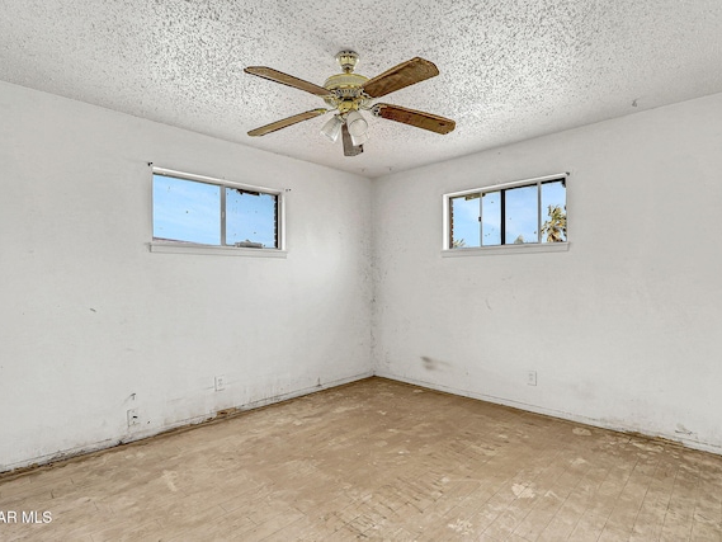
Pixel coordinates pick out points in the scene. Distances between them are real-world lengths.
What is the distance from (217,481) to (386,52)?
9.13 ft

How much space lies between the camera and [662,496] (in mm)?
2213

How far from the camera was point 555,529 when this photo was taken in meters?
1.95

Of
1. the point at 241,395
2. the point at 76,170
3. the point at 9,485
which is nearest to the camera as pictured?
the point at 9,485

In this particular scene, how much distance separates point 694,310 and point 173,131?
14.3 feet

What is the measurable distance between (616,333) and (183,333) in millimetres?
3647

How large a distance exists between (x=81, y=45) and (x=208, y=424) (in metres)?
2.90

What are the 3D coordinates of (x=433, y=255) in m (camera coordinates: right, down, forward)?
(0.84, -0.18, 4.50)

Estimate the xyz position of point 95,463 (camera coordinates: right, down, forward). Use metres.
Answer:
(-1.82, 1.33, 2.75)

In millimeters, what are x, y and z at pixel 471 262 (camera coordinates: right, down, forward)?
(1182, -95, 4167)

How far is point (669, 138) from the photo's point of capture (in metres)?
2.92

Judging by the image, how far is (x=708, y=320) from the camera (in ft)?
9.06

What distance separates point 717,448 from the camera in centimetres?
272

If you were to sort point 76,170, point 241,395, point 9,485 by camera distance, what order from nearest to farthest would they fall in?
point 9,485 → point 76,170 → point 241,395

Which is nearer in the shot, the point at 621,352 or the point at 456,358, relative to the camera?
the point at 621,352

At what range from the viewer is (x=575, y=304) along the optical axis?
341 centimetres

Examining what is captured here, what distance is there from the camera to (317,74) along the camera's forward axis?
2495mm

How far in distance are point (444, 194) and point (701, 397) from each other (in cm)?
283

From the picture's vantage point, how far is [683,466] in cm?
255

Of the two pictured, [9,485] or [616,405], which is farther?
[616,405]

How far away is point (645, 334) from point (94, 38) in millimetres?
4160

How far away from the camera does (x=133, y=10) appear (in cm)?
193

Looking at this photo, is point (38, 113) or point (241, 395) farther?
point (241, 395)
